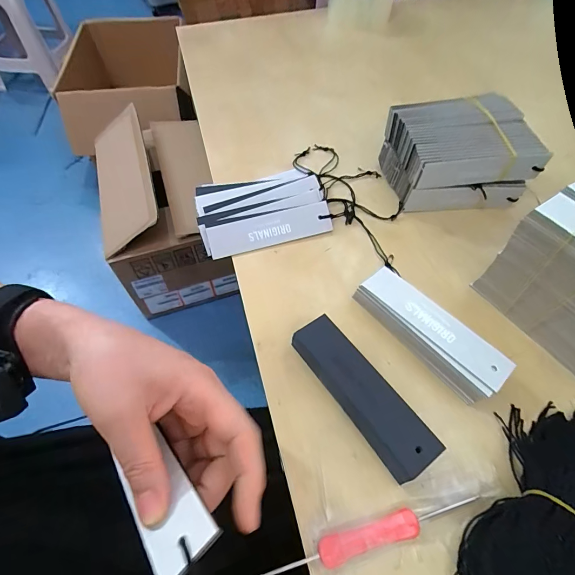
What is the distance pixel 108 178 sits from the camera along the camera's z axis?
135.2 cm

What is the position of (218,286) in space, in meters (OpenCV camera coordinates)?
(-0.219, -0.003, 1.120)

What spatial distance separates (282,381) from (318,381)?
0.028m

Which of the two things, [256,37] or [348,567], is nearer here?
[348,567]

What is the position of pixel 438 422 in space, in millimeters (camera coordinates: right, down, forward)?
(114, 102, 266)

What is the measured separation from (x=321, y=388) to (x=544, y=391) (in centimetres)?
18.0

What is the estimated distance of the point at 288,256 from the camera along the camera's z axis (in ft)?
1.154

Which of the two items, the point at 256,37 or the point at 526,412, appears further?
the point at 256,37

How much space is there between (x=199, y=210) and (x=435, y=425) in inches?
11.64

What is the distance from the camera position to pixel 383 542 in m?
0.220

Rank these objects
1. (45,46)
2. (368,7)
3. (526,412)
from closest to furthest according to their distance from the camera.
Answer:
1. (526,412)
2. (368,7)
3. (45,46)

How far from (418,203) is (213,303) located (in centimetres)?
91.0

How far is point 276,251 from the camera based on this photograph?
35.7cm

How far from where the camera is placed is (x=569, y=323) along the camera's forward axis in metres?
0.269

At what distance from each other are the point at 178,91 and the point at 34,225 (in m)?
0.911

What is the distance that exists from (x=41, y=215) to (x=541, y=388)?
1.857m

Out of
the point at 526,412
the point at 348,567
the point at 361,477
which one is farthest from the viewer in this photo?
the point at 526,412

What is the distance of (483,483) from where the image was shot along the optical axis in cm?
24.2

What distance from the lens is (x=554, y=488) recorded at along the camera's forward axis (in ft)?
0.714

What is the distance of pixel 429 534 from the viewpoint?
8.85 inches

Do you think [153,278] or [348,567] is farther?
[153,278]

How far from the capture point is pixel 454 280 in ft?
1.147

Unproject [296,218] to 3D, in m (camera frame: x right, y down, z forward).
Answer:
(0.010, -0.071, 0.364)
